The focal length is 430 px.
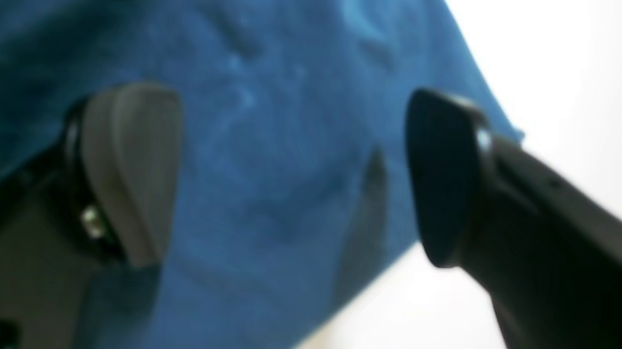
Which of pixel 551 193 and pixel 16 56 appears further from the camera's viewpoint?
pixel 16 56

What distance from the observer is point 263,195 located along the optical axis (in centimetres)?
17.5

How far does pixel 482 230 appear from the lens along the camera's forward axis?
83 mm

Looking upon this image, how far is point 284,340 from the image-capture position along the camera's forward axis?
0.176 meters

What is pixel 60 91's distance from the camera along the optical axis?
6.54 inches

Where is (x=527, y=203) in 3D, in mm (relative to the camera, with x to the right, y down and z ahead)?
(35, 5, 72)

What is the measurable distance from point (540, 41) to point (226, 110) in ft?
0.474

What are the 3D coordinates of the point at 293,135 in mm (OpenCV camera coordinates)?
(-7, -16, 174)

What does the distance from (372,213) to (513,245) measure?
104mm

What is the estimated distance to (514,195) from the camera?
74 mm

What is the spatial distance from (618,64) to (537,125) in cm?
4.9

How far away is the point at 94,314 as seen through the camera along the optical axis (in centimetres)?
16.6

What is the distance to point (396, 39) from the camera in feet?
0.600

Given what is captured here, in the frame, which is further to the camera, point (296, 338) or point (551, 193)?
point (296, 338)

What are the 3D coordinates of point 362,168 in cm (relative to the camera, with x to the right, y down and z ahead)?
(2.1, -0.3, 17.8)

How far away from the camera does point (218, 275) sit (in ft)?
0.562

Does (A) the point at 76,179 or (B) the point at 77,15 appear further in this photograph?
(B) the point at 77,15

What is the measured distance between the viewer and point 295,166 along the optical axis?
0.571 feet

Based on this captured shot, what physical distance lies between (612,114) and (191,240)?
0.192m

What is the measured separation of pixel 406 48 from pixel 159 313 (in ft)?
0.493

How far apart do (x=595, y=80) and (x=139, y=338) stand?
0.737ft
